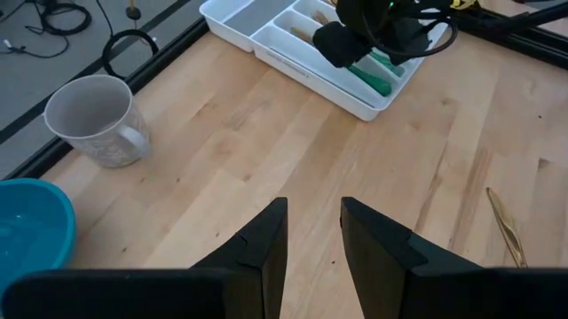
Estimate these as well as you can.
In image terms, the vertical direction the blue bowl located at [36, 208] must move to reach the speckled grey mug is up.
From the camera's view, the speckled grey mug is located, with respect to the hand, on the left.
In image coordinates, the gripper lies on the following side of the blue bowl located at [36, 208]: right.
